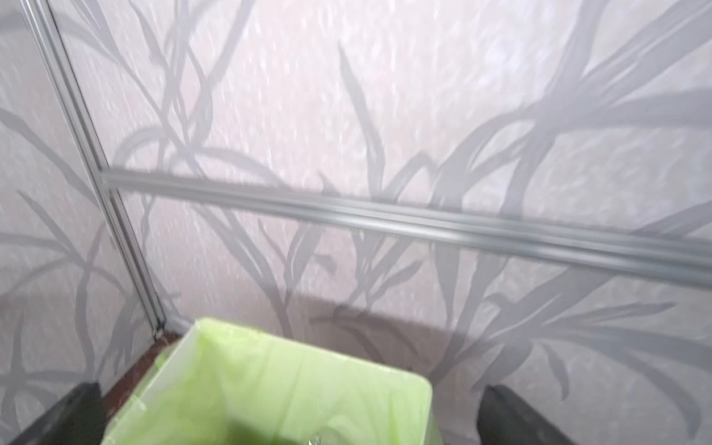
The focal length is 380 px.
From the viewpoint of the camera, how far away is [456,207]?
51.3 centimetres

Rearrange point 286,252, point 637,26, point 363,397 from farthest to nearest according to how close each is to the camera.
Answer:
point 286,252 → point 363,397 → point 637,26

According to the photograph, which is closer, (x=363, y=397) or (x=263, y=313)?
(x=363, y=397)

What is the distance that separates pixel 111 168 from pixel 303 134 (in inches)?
18.70

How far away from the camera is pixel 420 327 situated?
640 mm

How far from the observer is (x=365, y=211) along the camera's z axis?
20.71 inches

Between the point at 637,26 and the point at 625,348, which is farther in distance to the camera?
the point at 625,348

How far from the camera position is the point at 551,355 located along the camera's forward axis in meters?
0.578

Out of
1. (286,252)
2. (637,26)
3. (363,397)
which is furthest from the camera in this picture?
(286,252)

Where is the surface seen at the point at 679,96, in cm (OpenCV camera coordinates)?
(27.5, -10.6, 38.4)

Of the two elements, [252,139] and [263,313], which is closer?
[252,139]

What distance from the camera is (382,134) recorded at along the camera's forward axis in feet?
1.623

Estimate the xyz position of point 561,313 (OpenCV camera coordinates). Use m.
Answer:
(0.245, 0.101, 0.541)

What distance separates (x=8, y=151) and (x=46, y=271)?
23.1cm

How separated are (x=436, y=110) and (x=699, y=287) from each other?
11.49 inches

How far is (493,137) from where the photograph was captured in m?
0.454

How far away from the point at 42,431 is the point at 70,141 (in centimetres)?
80.7

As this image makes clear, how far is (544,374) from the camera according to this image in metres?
0.599

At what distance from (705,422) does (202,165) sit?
735 millimetres

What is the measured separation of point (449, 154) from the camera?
48.1cm

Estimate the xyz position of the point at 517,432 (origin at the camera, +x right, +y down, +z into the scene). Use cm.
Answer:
(3.1, 3.9, 9.0)

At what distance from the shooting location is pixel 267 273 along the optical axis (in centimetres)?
71.5

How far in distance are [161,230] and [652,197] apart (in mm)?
782
